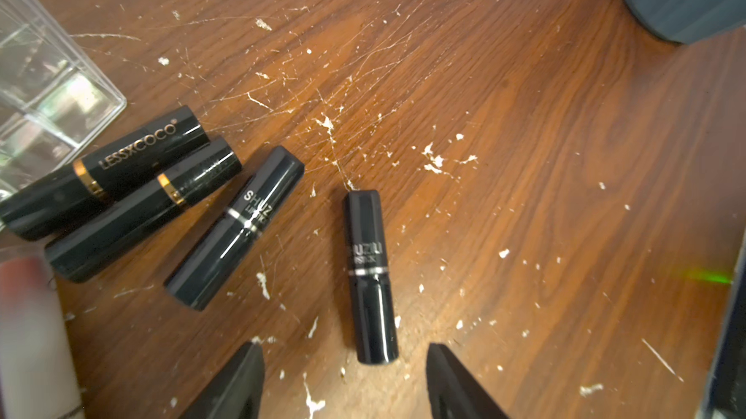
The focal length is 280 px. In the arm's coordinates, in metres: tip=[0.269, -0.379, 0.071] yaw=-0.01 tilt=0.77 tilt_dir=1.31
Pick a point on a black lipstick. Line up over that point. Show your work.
Black lipstick: pixel (215, 256)
Spot straight below the gripper: (318, 324)
Gap right in the picture ≈ -0.047 m
Gap up in the picture ≈ 0.030 m
Picture right, in the arm's axes = (cos(yaw), sin(yaw)) = (cos(-0.01), sin(-0.01)) = (1.000, -0.010)
Picture up, in the arm's axes = (-sin(yaw), cos(yaw)) = (0.010, 1.000)
Move = gap right × picture right + gap up × picture up = -0.047 × (1.000, -0.010) + 0.030 × (0.010, 1.000) = (-0.047, 0.030) m
Goal = tip + move = (0.269, -0.379) + (-0.047, 0.030) = (0.222, -0.349) m
Distance to move = √((-0.047)² + 0.030²) = 0.056 m
Lined up before the move (within 0.02 m)? 0.056 ≥ 0.02, so no
